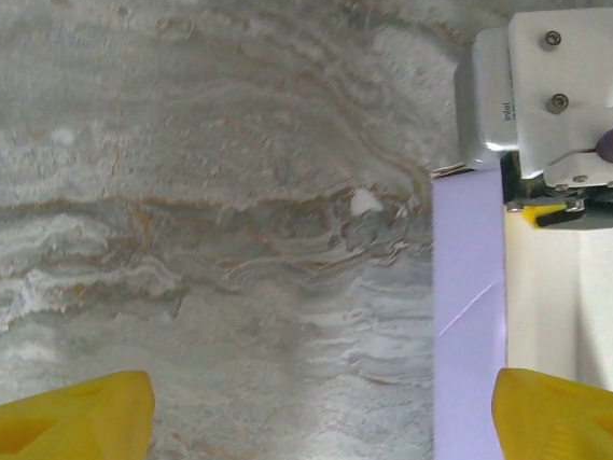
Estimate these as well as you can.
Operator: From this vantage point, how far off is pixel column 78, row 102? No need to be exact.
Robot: 24 centimeters
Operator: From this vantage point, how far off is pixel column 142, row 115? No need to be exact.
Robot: 25 centimeters
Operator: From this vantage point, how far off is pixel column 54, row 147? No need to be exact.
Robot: 23 centimeters
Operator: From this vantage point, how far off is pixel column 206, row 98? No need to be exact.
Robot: 26 centimeters
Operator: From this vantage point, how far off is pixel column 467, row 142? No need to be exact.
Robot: 14 centimeters
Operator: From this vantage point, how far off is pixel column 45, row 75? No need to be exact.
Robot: 24 centimeters
